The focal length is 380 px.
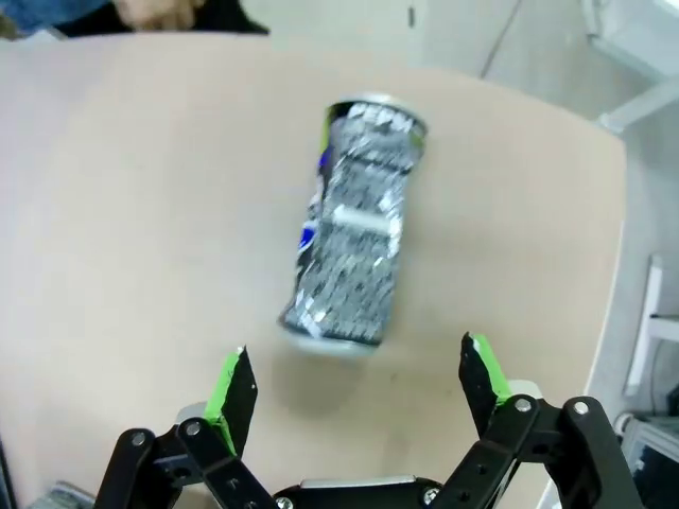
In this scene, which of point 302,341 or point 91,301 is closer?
point 302,341

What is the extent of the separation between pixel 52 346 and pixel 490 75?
4.209 ft

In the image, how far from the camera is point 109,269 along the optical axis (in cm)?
21.6

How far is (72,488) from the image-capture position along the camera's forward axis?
21.3 cm

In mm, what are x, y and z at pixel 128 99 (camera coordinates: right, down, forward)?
(-142, -109, 217)

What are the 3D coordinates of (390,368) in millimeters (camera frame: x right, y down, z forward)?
(29, 60, 211)

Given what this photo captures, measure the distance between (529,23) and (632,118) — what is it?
752 millimetres

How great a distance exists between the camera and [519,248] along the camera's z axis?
210 mm

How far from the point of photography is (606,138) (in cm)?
20.9

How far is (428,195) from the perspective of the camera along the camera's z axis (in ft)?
0.693

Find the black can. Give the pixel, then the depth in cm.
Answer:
(355, 256), 16.7 cm

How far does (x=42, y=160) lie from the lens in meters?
0.218

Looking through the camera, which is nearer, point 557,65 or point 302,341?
point 302,341

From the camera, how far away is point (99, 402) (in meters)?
0.216

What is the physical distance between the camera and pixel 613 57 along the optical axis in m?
1.055

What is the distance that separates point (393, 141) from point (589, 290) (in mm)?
157

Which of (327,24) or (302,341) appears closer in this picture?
(302,341)

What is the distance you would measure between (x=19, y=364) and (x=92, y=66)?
23.4cm
